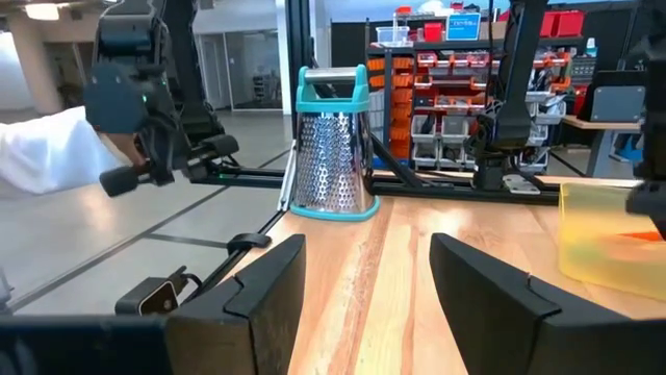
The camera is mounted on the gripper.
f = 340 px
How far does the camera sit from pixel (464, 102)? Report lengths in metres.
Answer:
Approximately 2.17 meters.
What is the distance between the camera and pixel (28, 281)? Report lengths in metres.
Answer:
Its depth is about 1.76 meters.
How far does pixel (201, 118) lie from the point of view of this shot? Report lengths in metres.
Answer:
It's about 0.69 meters away.
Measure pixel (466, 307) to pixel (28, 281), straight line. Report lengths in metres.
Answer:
Straight line: 2.40 meters.
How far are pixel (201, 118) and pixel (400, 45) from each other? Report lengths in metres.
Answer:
Estimated: 2.09 meters.
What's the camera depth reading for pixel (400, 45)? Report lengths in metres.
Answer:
I'd estimate 2.43 meters.
